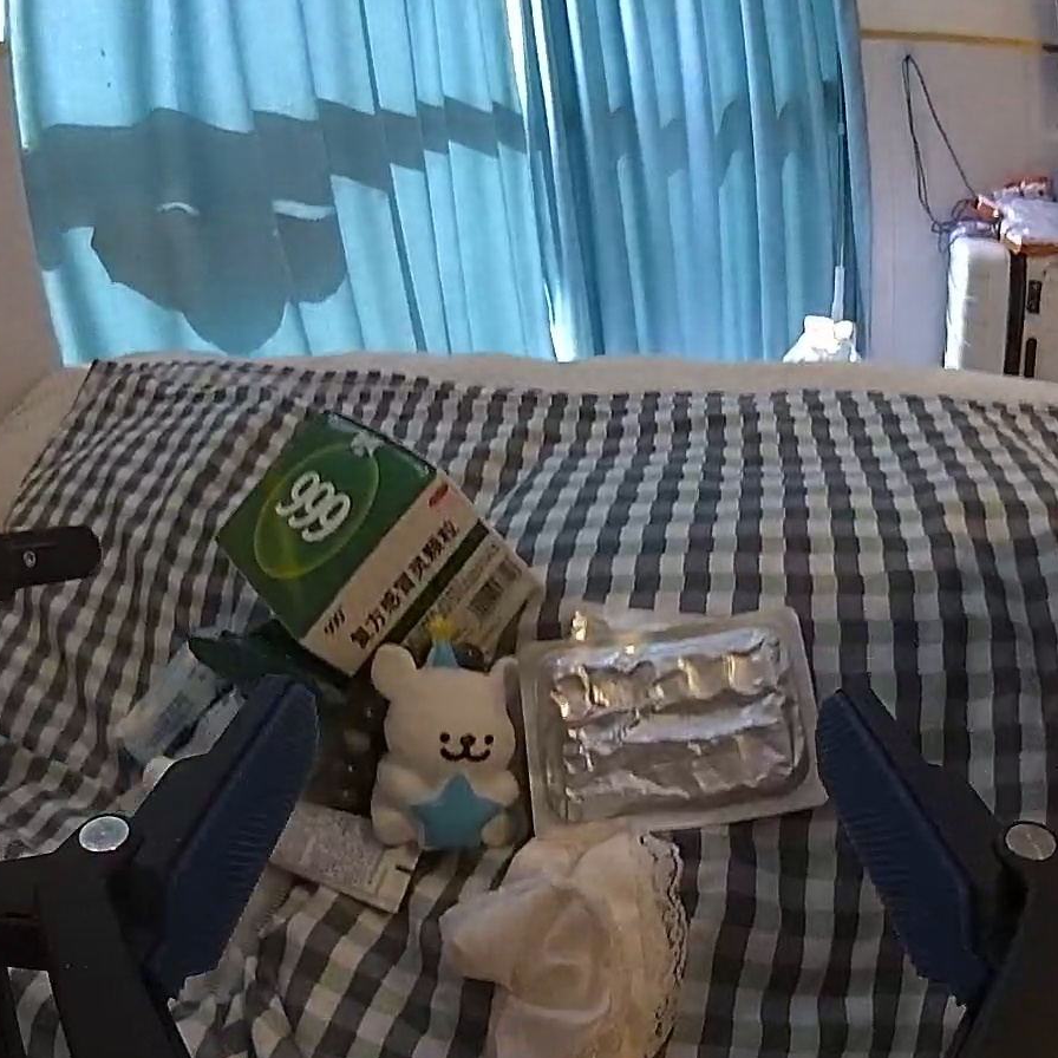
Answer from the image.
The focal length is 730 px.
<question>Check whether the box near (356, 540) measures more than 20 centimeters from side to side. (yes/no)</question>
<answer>No</answer>
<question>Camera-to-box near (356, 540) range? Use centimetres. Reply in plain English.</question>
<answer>The box near (356, 540) has a depth from the camera of 24.8 centimeters.</answer>
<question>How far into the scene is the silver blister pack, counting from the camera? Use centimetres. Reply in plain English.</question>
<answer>The estimated depth of the silver blister pack from the camera is 23.1 centimeters.</answer>
